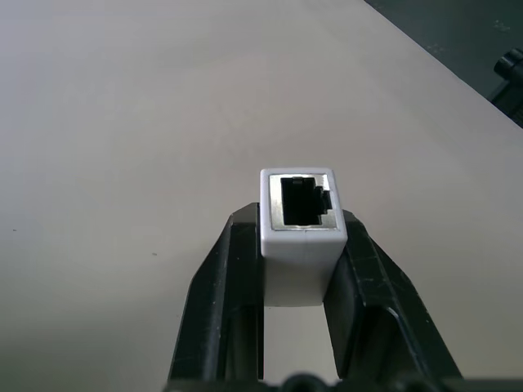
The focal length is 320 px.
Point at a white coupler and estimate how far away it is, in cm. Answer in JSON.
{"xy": [301, 238], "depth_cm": 6.8}
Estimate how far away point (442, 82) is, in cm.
18.2
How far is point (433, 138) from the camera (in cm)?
15.8
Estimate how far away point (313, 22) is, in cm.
21.9
